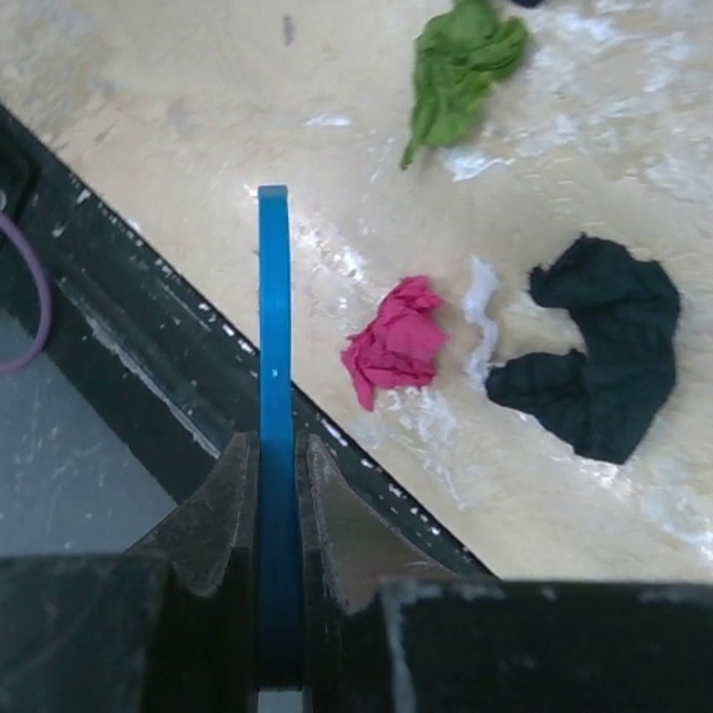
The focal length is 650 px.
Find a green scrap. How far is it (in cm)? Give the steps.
Pixel: (471, 43)
Edge pixels: (416, 61), (480, 108)
Size in pixels = √((480 - 416)² + (108 - 61)²) = 79 px
Real size ≈ 3.5 cm
Depth = focal length · real size / size in pixels = 650 · 3.5 / 79 = 28.8 cm
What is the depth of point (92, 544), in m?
0.439
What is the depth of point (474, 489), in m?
0.311
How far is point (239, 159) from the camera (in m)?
0.343
